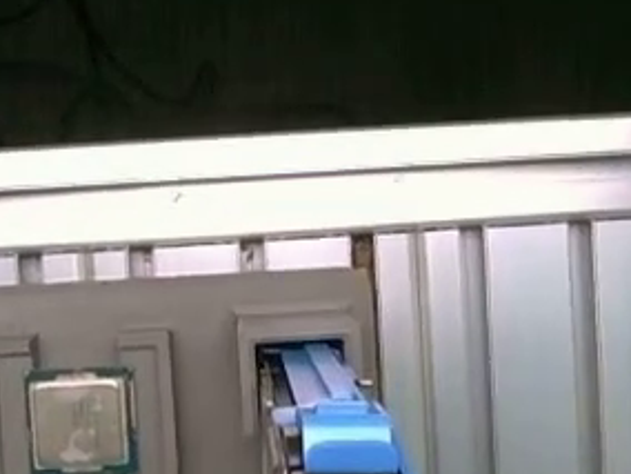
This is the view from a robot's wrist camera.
> Check whether the distance from the camera to the point at (558, 190) exceeds 80 cm. (yes/no)
no
> Check whether the distance from the camera to the point at (218, 87) exceeds 60 cm. (yes/no)
yes
> Check whether the distance from the camera to the grey holder tray located at (198, 319) exceeds 20 cm. (yes/no)
yes
> Check whether the distance from the camera to the point at (525, 90) exceeds 70 cm. (yes/no)
yes
